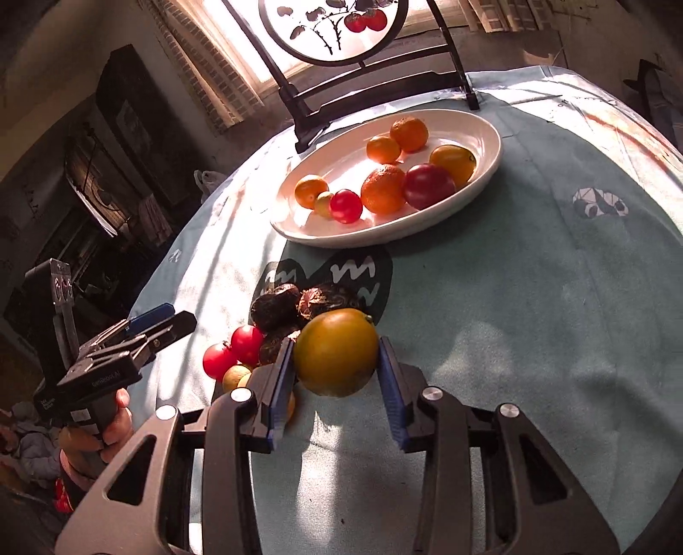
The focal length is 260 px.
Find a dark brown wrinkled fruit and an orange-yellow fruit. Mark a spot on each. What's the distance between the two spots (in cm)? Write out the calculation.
Dark brown wrinkled fruit: pixel (273, 309), depth ~ 17.7 cm
Orange-yellow fruit: pixel (309, 185), depth ~ 25.6 cm
Offset in the image plane ~ 11.7 cm
Depth offset = 25.6 - 17.7 = 7.9 cm
Total distance = sqrt(offset in the image plane**2 + depth offset**2) = sqrt(11.7**2 + 7.9**2) = 14.1 cm
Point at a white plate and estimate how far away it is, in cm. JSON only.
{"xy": [340, 160], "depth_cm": 33.5}
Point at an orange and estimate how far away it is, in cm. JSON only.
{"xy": [383, 188], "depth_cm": 19.6}
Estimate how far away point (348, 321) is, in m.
0.11
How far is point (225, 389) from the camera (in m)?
0.17
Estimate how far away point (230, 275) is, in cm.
29.6
